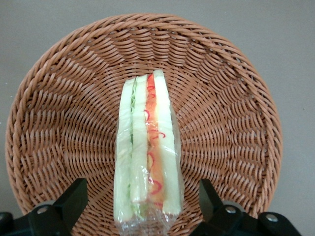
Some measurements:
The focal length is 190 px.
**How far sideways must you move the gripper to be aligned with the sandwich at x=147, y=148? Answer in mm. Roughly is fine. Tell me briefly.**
About 3 millimetres to the right.

